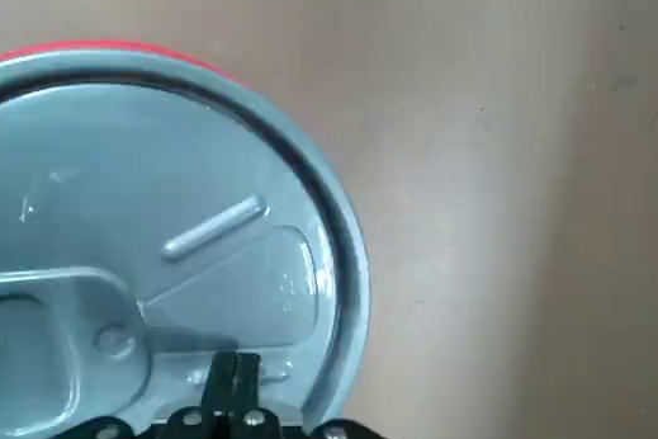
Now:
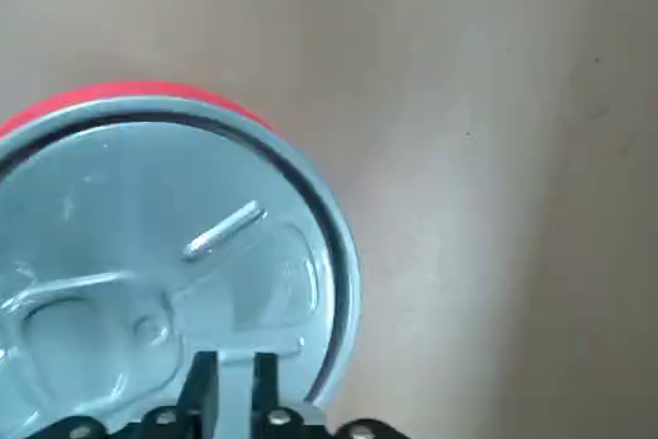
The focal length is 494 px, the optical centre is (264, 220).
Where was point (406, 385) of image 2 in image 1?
[412, 383]
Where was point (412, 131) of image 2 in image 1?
[419, 110]
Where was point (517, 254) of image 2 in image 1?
[530, 243]
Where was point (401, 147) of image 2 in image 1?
[407, 128]
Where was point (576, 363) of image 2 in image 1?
[590, 358]
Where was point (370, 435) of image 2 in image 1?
on the gripper
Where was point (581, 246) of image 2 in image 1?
[597, 235]
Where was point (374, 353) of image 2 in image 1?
[378, 350]
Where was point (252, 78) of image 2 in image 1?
[245, 51]
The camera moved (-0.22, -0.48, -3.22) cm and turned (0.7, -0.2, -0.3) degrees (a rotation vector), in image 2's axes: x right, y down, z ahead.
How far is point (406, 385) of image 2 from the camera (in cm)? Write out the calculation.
In image 1: (412, 383)
Lens distortion: small
With the camera's turn undone = (412, 383) rotated by (-0.7, 0.2, 0.3) degrees = (414, 391)
Shift in x = 414 − 406 = 8 px, too small to triangulate
Depth ≈ 47.7 cm
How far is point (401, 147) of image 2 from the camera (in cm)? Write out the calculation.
In image 1: (407, 128)
Lens distortion: small
With the camera's turn undone = (407, 128) rotated by (-0.7, 0.2, 0.3) degrees = (409, 135)
Shift in y = 135 − 147 = -12 px
Pixels from centre = 135 − 220 = -85 px
Depth = (focal length × move down − pixels from centre × move ahead) / shift = (494 × (-0.48) − (-85) × (-3.22)) / (-12) = (-237.12 − 273.7) / (-12) = -510.82 / (-12) = 42.6 cm
